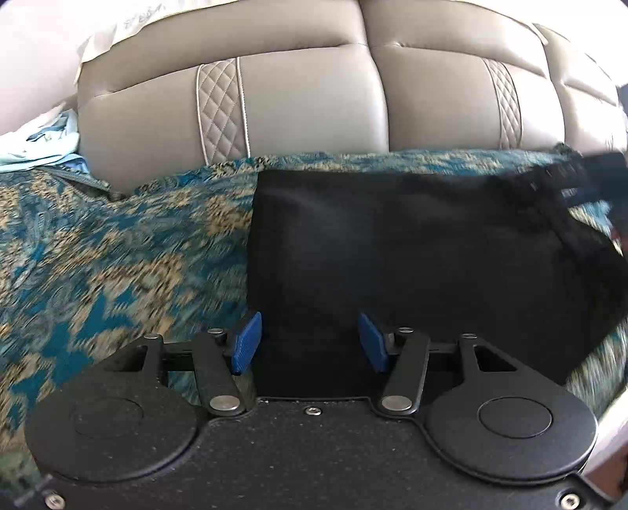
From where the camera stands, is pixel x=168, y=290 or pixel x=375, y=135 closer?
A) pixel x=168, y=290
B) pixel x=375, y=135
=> A
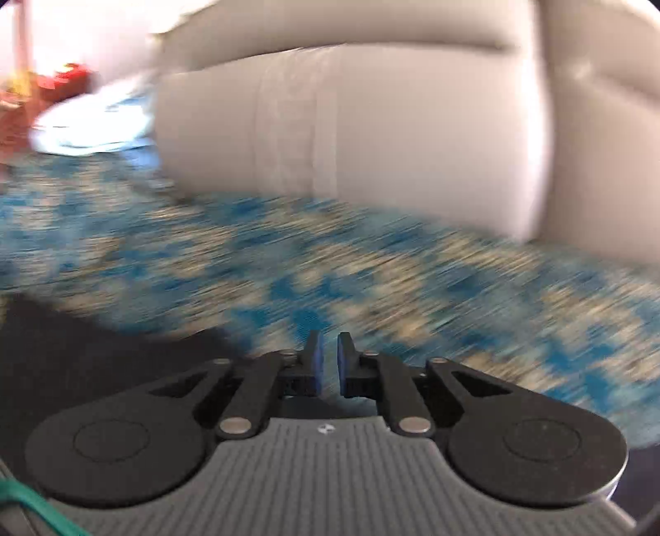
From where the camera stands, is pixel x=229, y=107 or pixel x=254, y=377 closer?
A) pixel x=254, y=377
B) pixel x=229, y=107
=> A
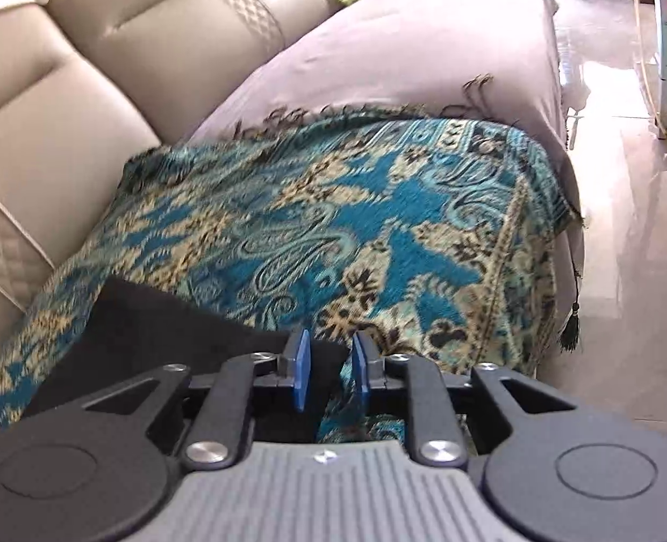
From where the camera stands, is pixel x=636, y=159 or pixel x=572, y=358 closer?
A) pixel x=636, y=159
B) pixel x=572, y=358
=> B
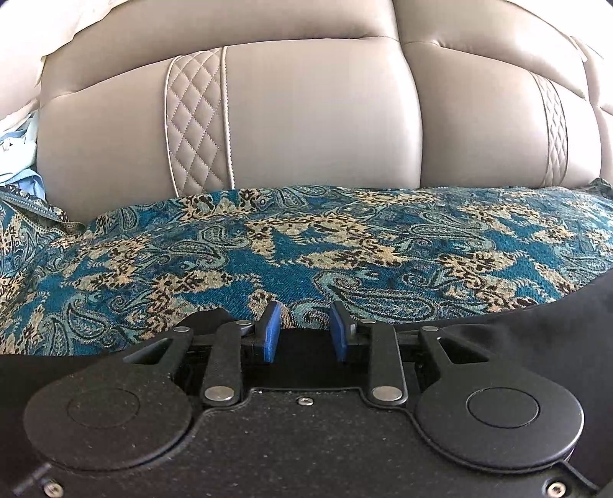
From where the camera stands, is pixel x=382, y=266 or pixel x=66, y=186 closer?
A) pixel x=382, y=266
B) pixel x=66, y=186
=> A
